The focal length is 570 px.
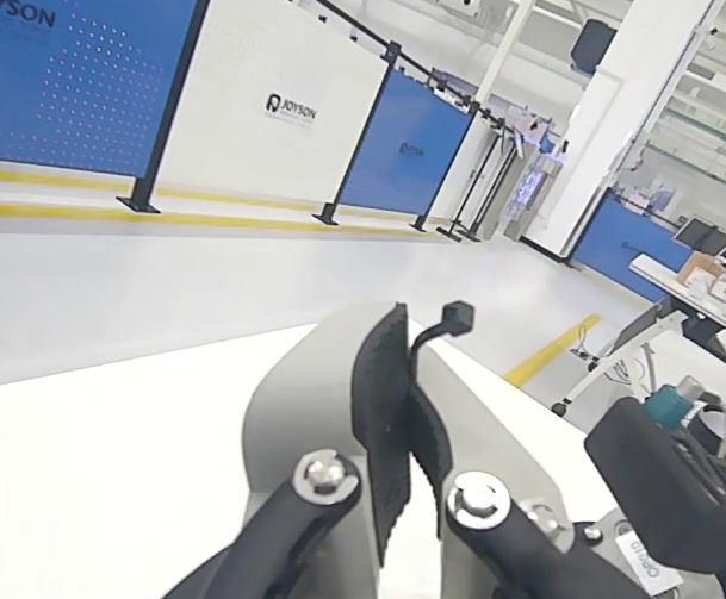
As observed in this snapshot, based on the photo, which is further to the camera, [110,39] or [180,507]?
[110,39]

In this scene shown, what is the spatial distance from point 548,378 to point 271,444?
293.6 centimetres

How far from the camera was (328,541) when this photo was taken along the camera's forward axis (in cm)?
8.2

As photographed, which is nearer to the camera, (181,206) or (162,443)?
(162,443)

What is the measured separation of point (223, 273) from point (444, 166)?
8.192 ft

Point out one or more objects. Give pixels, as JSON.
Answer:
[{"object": "zip tie", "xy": [444, 319]}]

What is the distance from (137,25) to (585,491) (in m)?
2.12

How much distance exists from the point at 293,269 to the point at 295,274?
4.7 centimetres

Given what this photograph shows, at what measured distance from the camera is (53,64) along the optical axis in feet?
6.28

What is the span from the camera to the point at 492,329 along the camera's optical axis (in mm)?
3219

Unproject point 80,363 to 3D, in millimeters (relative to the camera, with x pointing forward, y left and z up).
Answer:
(1512, 736, -168)

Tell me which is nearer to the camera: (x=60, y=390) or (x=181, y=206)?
(x=60, y=390)

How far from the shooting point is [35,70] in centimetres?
187.9

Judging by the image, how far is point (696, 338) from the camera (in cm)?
227.7

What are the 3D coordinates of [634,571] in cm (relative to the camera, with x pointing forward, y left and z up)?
(25.7, -13.2, -13.2)

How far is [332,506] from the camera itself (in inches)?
3.24

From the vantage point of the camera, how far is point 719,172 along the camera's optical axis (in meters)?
5.29

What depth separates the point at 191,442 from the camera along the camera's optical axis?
1.382 feet
